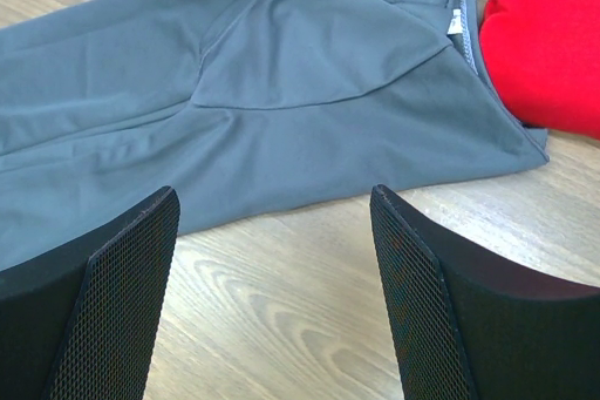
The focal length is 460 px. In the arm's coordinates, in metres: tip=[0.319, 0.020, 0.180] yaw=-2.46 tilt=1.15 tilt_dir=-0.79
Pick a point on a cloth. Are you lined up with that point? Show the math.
Cloth: at (314, 86)
Going straight down, the gripper lands at: (338, 230)
Offset right in the picture ≈ -0.012 m
Offset up in the picture ≈ 0.097 m
Picture right, in the arm's axes = (cos(yaw), sin(yaw)) = (cos(-2.46), sin(-2.46)) = (-0.777, -0.630)
Picture up, in the arm's axes = (-sin(yaw), cos(yaw)) = (0.630, -0.777)
Move = offset right * picture right + offset up * picture up = -0.012 * (-0.777, -0.630) + 0.097 * (0.630, -0.777) = (0.070, -0.068) m
Target = tip + move = (0.319, 0.020) + (0.070, -0.068) = (0.389, -0.048) m
Length of the move = sqrt(0.070^2 + (-0.068)^2) = 0.098 m
Lined up (within 0.02 m)? 0.098 >= 0.02, so no
